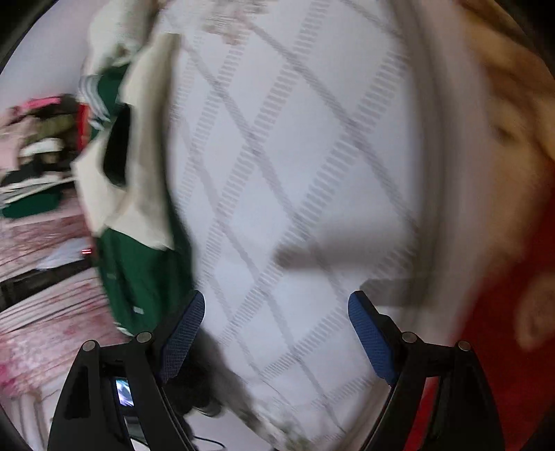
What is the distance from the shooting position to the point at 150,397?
38 mm

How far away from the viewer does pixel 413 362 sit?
54 mm

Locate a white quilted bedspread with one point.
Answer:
(295,173)

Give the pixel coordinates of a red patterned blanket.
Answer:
(503, 312)

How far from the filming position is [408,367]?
0.172 feet

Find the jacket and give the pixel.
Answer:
[146,271]
